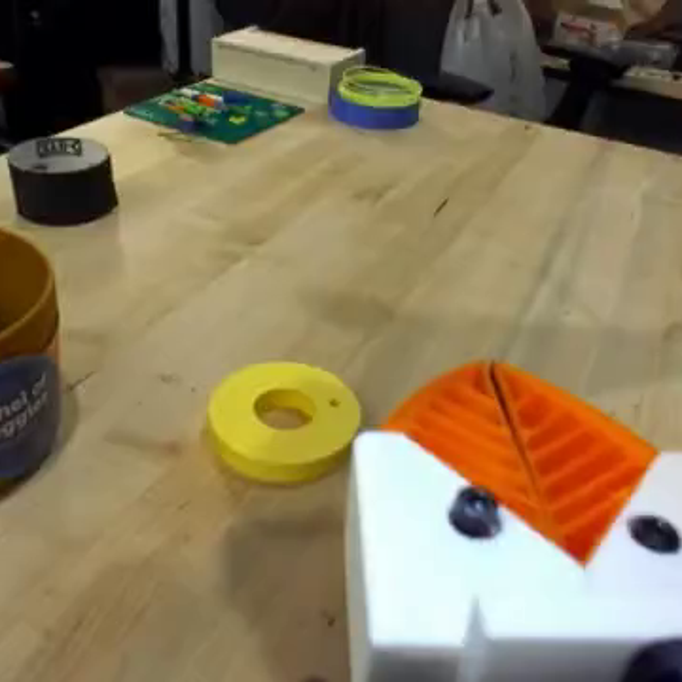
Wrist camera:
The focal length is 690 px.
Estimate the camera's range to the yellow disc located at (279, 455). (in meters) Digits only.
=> 0.369
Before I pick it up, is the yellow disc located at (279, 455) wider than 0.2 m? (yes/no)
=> No
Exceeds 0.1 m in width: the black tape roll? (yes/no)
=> No
